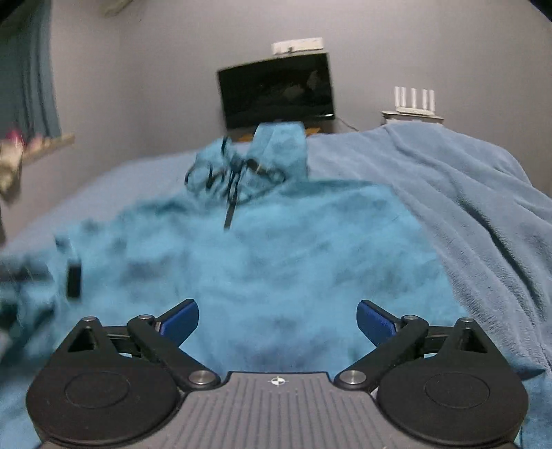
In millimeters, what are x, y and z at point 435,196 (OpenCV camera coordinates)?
(289, -81, 389)

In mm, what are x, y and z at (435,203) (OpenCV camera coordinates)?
(273, -64, 372)

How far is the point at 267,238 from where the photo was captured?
1.238 ft

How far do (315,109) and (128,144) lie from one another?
5.615ft

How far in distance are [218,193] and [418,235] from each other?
1.207 ft

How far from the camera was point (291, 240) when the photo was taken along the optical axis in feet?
1.18

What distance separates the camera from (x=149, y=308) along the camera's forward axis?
0.30 m

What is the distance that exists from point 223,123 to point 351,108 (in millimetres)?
983

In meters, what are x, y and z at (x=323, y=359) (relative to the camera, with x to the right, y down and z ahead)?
(0.039, 0.093, 0.186)

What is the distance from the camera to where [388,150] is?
2.089 feet

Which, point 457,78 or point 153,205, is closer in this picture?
point 153,205

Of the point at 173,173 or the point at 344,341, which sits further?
the point at 173,173

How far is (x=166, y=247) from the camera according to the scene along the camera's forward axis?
403 millimetres

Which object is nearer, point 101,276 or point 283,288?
point 283,288

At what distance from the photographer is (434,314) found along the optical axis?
0.20 meters

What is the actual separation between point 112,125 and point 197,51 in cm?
99.1

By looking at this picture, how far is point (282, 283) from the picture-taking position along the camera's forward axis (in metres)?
0.30

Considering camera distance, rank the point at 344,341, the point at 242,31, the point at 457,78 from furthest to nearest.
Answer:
the point at 242,31, the point at 457,78, the point at 344,341

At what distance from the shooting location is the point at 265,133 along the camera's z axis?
0.52m

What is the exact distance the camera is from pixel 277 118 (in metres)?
1.59

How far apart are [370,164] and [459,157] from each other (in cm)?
22.5

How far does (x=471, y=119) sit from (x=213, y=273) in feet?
6.49

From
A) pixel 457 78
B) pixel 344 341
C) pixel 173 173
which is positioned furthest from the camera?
pixel 457 78
